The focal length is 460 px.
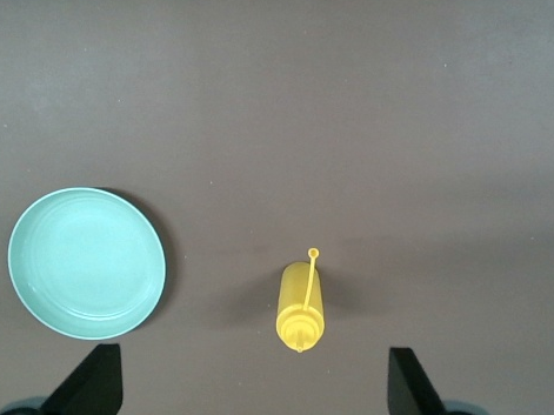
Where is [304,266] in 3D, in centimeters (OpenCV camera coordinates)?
(3.3, 7.2, 56.4)

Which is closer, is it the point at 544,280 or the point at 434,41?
the point at 434,41

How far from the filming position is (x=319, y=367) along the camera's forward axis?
61.4cm

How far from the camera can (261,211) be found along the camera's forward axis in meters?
0.574

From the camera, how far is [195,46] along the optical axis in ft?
1.764

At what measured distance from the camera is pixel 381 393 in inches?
24.29

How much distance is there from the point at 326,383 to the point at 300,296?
22.2cm

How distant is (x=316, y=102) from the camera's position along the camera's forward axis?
1.786 feet

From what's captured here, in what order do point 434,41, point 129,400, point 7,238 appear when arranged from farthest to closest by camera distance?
1. point 129,400
2. point 7,238
3. point 434,41

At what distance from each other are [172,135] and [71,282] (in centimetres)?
23.5

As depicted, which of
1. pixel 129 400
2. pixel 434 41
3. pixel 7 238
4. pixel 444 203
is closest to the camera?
pixel 434 41

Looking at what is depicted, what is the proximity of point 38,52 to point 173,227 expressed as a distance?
268mm

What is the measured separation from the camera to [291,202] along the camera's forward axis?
57.0cm

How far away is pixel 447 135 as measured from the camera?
0.545m

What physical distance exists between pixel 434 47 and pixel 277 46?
0.612 ft

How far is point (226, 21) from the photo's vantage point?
53.1 cm

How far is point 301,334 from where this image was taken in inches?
17.55

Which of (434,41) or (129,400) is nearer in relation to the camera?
(434,41)

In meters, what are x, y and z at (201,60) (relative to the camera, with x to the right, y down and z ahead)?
(-0.090, -0.176, 0.541)

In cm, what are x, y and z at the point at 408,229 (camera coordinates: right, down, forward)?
(16.6, 2.8, 56.9)

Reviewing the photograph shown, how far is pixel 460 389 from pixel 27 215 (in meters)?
0.603

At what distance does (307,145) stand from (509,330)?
1.182 feet

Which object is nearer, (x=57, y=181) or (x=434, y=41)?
(x=434, y=41)
